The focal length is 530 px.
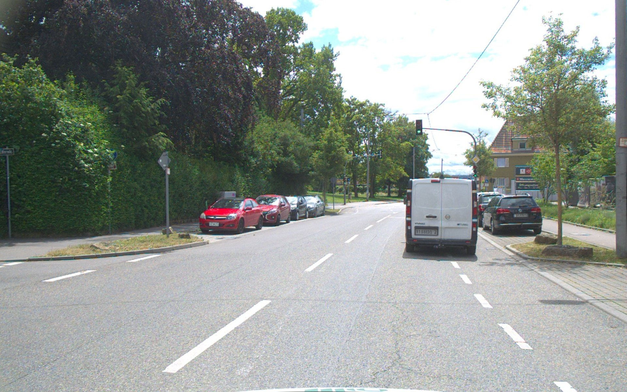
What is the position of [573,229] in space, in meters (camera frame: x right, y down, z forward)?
(9.84, 1.33, 20.33)

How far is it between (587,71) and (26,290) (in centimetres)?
1401

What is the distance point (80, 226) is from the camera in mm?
18342

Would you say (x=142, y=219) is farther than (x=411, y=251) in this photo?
Yes

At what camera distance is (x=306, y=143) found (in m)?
42.5

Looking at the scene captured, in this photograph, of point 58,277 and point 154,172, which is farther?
point 154,172

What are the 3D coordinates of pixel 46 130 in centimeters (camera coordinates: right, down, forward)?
(-925, -202, 1790)

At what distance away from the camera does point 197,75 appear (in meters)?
27.0

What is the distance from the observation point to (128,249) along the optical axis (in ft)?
48.5

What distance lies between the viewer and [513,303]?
25.2 ft

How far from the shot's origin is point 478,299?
800cm

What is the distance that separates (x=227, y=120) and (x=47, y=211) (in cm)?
1442

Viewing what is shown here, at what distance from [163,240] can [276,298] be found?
9.94 meters

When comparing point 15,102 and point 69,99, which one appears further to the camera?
point 69,99

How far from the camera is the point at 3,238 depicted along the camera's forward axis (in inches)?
677

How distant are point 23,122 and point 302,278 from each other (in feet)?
43.7

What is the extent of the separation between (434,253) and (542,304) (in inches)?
252

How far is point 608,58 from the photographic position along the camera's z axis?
45.5ft

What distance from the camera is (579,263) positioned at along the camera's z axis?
1157 centimetres

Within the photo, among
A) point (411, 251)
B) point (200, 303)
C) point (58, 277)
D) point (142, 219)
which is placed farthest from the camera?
point (142, 219)

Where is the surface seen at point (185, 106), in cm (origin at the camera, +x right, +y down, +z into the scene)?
(-616, -381, 2441)

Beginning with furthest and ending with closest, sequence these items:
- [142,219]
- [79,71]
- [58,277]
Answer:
[79,71], [142,219], [58,277]

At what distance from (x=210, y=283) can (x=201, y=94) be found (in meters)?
18.5
